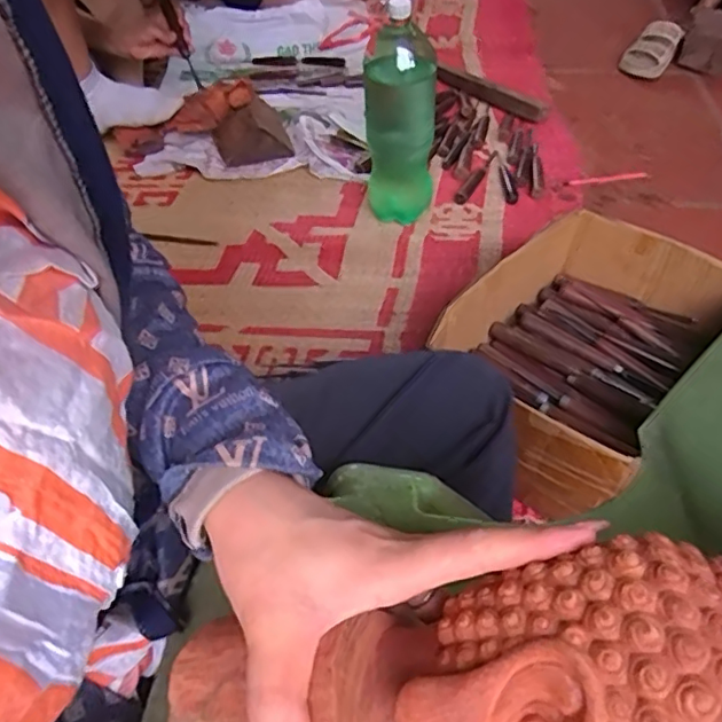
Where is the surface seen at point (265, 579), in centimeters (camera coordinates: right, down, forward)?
(-3.6, 8.3, 24.5)

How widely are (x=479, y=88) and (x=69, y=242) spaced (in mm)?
1184

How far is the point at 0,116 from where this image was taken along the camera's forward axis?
0.217 m

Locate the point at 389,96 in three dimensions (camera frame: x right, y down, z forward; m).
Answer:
(0.038, -0.361, 0.866)

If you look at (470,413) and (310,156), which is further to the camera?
(310,156)

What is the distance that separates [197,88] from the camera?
3.693ft

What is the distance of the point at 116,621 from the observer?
34.9 centimetres

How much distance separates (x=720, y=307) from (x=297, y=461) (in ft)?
2.135

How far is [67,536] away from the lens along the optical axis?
0.250 m

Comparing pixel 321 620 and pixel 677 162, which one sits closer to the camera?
pixel 321 620

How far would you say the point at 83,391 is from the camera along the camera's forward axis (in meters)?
0.242

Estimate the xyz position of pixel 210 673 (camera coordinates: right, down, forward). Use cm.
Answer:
(-6.0, 12.4, 25.6)

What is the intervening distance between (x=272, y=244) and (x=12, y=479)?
813 mm

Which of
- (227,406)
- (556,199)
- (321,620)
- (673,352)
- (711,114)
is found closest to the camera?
(321,620)

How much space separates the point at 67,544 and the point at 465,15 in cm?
169.0

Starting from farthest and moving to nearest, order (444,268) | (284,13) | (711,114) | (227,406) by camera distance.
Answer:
(284,13)
(711,114)
(444,268)
(227,406)

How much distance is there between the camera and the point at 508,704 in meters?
0.215

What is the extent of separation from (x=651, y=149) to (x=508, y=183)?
34.3 centimetres

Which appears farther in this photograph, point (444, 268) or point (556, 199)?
point (556, 199)

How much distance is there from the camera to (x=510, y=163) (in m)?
1.135

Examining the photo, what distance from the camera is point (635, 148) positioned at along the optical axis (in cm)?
116.8

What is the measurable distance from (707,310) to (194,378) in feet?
2.206

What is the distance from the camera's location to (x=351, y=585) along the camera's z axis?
0.807ft
